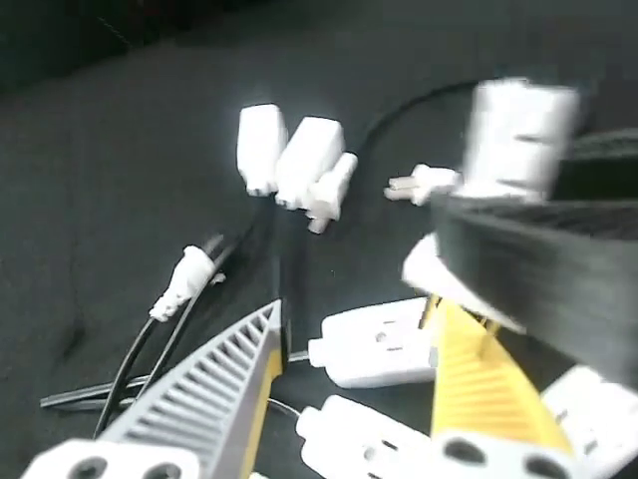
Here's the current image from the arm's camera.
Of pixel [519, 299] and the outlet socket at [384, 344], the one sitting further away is the outlet socket at [384, 344].
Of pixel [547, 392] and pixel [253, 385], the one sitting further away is pixel [547, 392].
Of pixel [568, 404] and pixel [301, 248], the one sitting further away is pixel [301, 248].
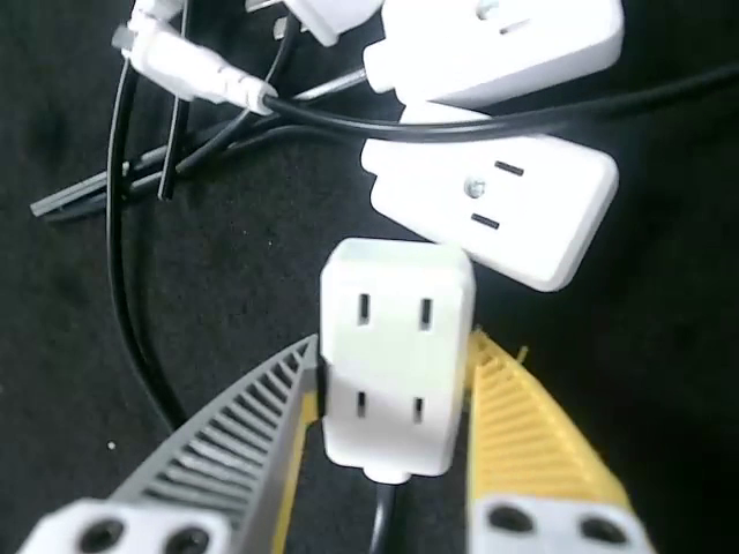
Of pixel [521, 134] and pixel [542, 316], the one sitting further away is pixel [542, 316].
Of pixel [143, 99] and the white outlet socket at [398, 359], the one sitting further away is pixel [143, 99].
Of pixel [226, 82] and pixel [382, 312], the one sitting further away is pixel [226, 82].
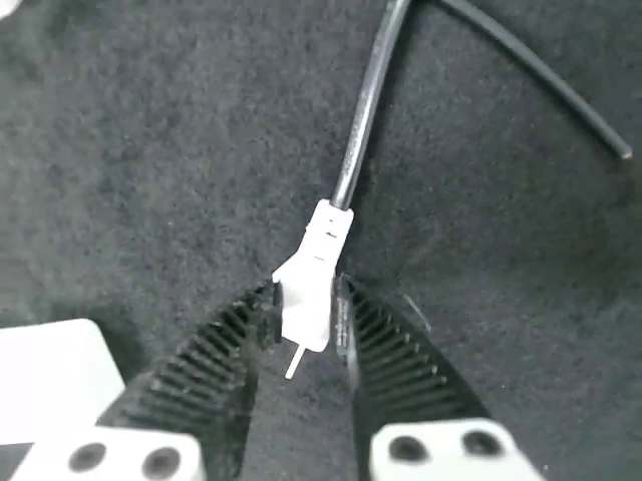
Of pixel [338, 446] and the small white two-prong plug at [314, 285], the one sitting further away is pixel [338, 446].
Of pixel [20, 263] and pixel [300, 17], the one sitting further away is pixel [20, 263].
